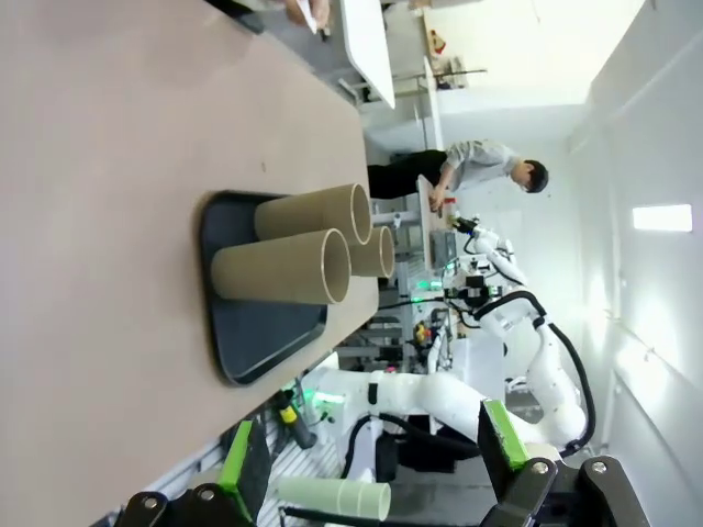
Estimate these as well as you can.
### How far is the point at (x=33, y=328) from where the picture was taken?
around 9.7 inches

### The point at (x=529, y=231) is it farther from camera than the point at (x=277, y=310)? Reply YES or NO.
YES

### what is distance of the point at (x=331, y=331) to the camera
around 32.5 inches

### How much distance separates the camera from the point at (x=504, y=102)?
around 135.2 inches

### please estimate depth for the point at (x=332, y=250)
around 19.0 inches

